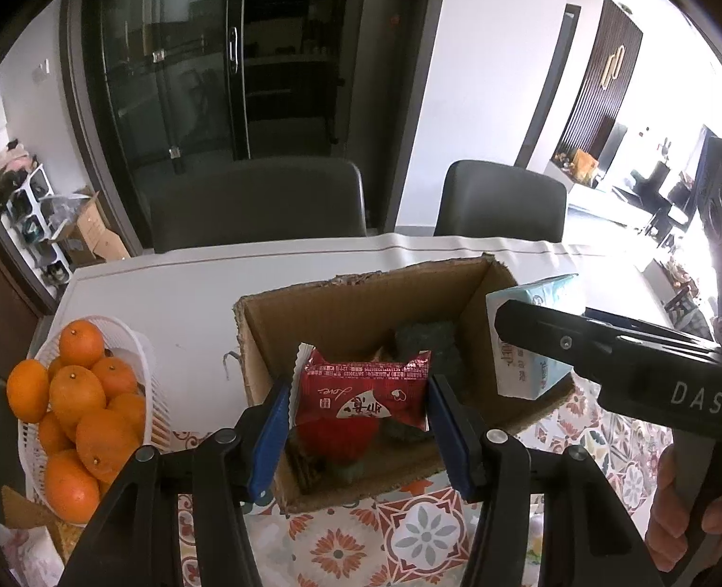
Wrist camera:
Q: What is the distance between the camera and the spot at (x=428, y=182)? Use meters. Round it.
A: 1.34m
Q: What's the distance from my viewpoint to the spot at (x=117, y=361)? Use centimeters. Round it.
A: 25cm
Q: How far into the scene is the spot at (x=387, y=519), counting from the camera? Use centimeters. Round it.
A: 23cm
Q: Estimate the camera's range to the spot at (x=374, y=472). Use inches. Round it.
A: 10in
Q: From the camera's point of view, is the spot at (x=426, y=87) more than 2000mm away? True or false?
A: false
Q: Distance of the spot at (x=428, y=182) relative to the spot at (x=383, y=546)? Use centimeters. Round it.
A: 143cm
